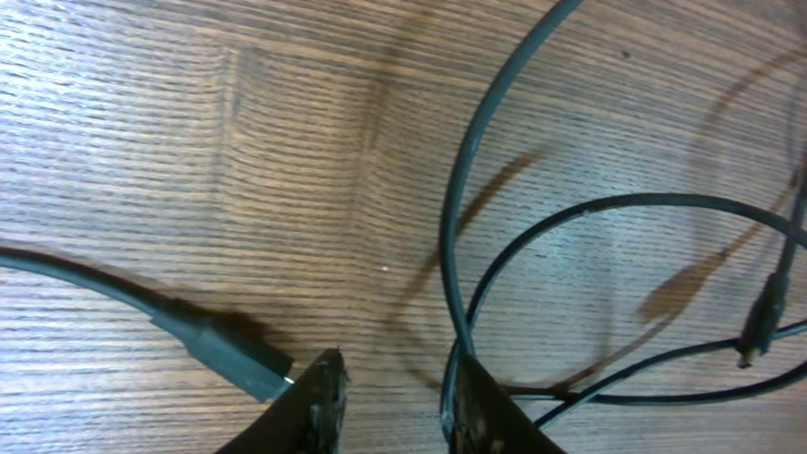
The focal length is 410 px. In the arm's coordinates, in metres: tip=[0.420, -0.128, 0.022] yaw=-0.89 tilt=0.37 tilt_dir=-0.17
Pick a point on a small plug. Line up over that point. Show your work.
Small plug: at (760, 319)
Spot straight below the gripper: (371, 314)
Error right in the picture ≈ 0.156 m
Error up in the picture ≈ -0.016 m
Picture right, in the arm's axes = (cos(yaw), sin(yaw)) = (cos(-0.89), sin(-0.89)) = (0.629, -0.777)
Picture up, in the arm's axes = (-sin(yaw), cos(yaw)) = (0.777, 0.629)
Move = error right × picture right + error up × picture up = 0.156 × (0.629, -0.777) + (-0.016) × (0.777, 0.629) = (0.086, -0.131) m
New position = tip + move = (0.420, -0.128) + (0.086, -0.131) = (0.506, -0.259) m
Length of the move = √(0.086² + (-0.131)²) = 0.157 m
Already lined up (within 0.02 m)? 0.157 ≥ 0.02, so no
